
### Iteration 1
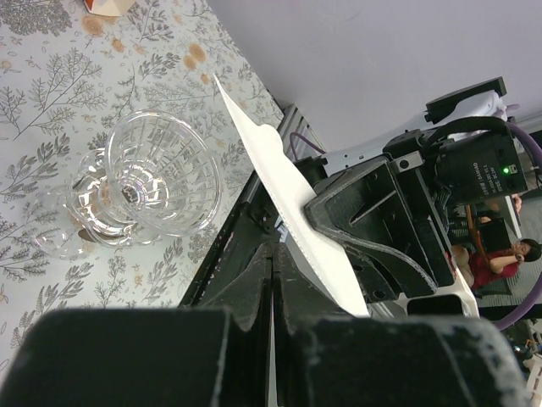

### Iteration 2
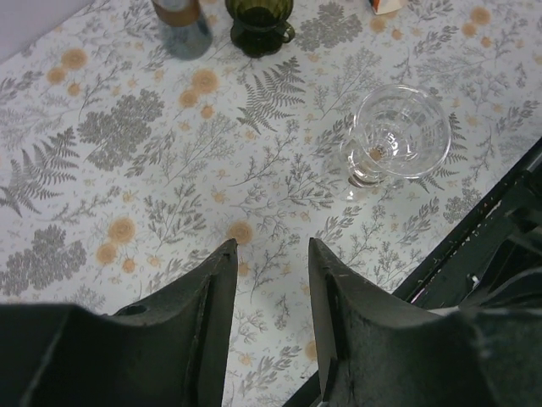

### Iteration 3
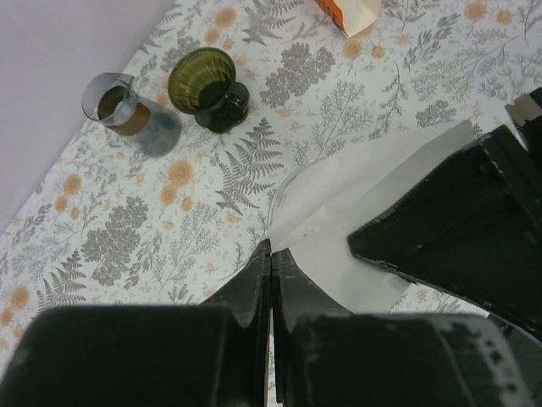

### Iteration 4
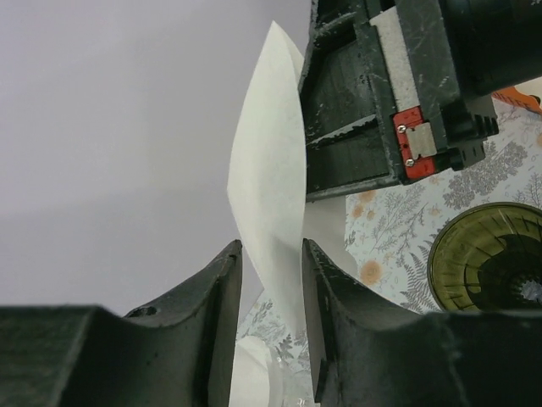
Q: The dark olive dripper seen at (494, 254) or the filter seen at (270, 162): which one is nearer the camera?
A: filter
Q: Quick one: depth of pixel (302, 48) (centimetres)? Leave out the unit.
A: 65.7
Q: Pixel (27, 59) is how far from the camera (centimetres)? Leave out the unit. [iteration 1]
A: 39.7
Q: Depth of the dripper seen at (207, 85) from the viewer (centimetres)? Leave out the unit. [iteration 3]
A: 51.9
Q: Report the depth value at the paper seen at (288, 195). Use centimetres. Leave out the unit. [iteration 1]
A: 16.9
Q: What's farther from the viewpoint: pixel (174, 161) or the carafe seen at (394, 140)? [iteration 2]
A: pixel (174, 161)
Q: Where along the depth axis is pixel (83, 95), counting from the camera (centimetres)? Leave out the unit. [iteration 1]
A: 44.1
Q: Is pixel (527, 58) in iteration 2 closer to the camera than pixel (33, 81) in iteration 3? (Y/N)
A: N
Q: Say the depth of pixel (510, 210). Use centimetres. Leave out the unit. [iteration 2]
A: 55.9
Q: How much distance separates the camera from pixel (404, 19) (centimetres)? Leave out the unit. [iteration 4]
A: 9.1
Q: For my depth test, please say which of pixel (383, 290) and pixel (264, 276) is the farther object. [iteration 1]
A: pixel (383, 290)
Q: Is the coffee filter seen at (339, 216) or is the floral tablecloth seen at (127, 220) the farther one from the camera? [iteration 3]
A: floral tablecloth
